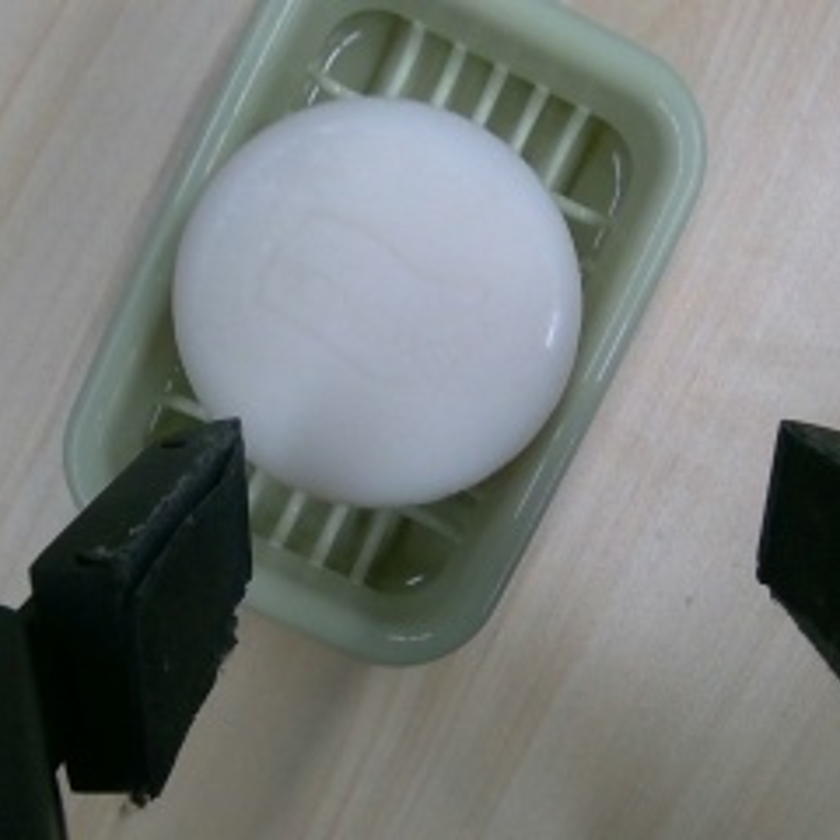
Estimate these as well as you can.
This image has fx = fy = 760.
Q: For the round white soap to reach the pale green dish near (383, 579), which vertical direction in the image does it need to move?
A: down
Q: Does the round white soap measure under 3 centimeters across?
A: nope
